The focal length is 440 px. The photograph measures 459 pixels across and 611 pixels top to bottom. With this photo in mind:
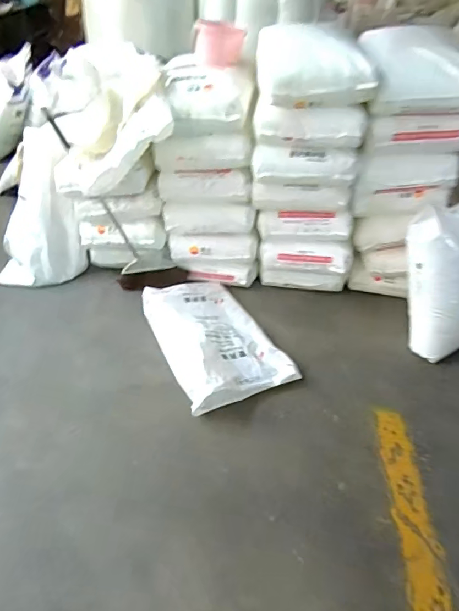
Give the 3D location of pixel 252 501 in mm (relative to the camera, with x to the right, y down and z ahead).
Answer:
(73, 623, 1392)

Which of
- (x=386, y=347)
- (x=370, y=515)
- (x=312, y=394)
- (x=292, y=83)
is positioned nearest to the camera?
(x=370, y=515)

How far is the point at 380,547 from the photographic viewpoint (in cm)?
126.1

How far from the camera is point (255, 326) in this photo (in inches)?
70.09

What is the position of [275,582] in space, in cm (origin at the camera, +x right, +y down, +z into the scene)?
(13.0, 78.5, 123.9)

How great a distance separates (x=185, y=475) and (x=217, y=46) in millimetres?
1567

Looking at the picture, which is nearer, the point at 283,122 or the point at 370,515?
the point at 370,515

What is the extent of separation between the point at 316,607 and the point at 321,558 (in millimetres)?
122

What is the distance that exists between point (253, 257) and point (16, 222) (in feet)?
3.47

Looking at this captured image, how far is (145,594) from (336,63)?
1685 mm

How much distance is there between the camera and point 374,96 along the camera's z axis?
1.51 metres

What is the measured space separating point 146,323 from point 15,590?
3.188ft

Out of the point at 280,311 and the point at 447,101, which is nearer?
the point at 447,101

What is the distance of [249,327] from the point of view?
178.8cm

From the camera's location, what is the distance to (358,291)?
6.801 ft

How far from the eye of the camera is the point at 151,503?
1356 millimetres

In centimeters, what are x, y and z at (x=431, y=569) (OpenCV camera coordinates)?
(56.5, 73.8, 122.3)

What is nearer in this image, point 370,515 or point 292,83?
point 370,515

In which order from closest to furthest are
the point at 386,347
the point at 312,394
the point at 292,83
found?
the point at 292,83, the point at 312,394, the point at 386,347

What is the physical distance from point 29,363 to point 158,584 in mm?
934

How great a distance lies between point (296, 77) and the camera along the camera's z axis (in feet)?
4.76

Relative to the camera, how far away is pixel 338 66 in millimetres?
1426

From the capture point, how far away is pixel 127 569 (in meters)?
1.23
